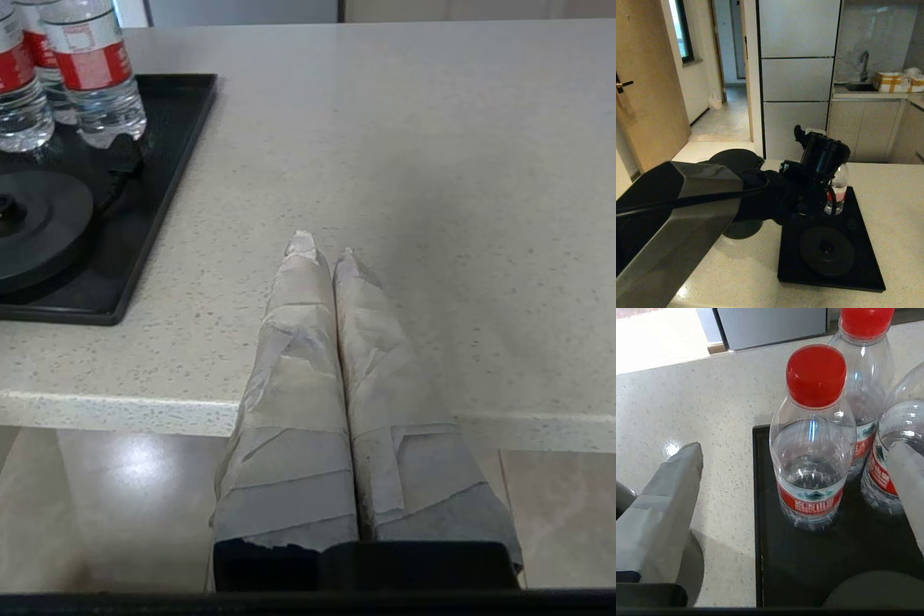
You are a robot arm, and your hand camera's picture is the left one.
Operator: Could you estimate how far the point at (486, 390) is from the camera? Report lengths in millimeters. Answer in JSON.
Robot: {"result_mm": 308}
Operator: Not the pixel distance, the real one: how far is the point at (334, 184) from the point at (260, 84)? Report lengths in millimeters. Answer in JSON.
Robot: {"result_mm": 172}
Operator: Let me know the depth of the point at (334, 184). Report lengths in millimeters. Answer in JSON.
Robot: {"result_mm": 429}
Operator: Which is closer to the camera if you compare the point at (358, 52) and the point at (161, 210)? Answer in JSON.
Robot: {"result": "point at (161, 210)"}
Operator: Is the distance from the camera to the point at (260, 84) greater than the distance to the point at (86, 234)? Answer in JSON.
Robot: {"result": true}
Operator: Please report the distance between the lens and the point at (459, 83). Report lengths in millimeters. Answer in JSON.
Robot: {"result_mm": 532}
Operator: Estimate how far the point at (161, 210) lies from the point at (86, 234) in the physical scene. Report lengths in millimeters. Answer in JSON.
Robot: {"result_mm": 57}
